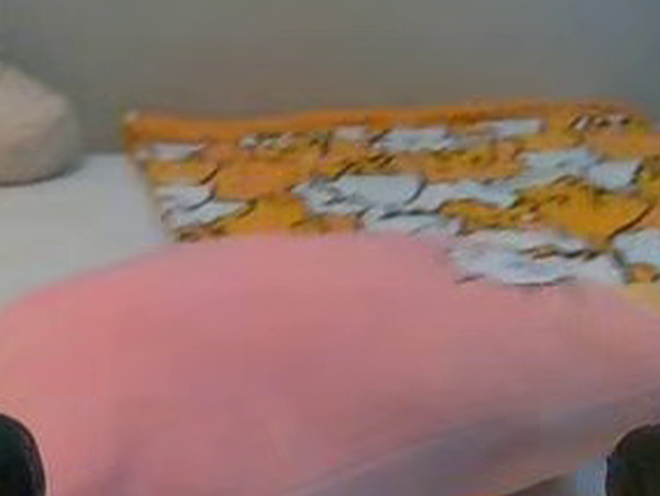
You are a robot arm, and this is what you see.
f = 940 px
**Question:** Is pixel (511, 144) more in the foreground than pixel (241, 194)? True or false?
**Answer:** false

**Question:** What's the camera's distance to pixel (114, 284), in centimetres? Leave out the unit.
**Answer:** 45.0

**Question:** Depth check: which is nearer the camera, pixel (109, 467) or pixel (243, 181)?
**Answer:** pixel (109, 467)

**Question:** Depth to pixel (21, 317), please. [centimetres] Leave out the unit.
**Answer:** 44.0

**Question:** please estimate depth for pixel (474, 148)
[centimetres] Leave out the unit.
**Answer:** 126.4

